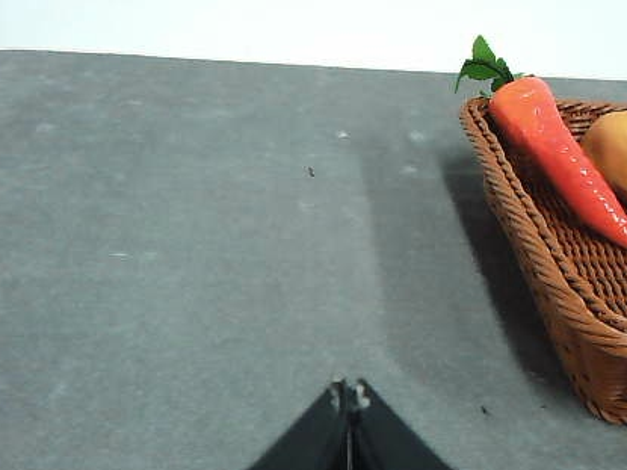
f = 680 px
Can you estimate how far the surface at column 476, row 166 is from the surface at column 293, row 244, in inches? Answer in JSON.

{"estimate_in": 7.5}

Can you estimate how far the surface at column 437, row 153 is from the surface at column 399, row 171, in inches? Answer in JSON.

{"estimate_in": 2.1}

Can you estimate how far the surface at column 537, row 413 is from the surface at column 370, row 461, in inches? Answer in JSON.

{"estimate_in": 8.9}

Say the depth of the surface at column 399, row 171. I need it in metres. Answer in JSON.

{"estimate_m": 0.513}

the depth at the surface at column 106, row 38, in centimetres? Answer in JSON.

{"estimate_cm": 71.7}

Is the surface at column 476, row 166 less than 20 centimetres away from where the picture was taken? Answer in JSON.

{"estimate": false}

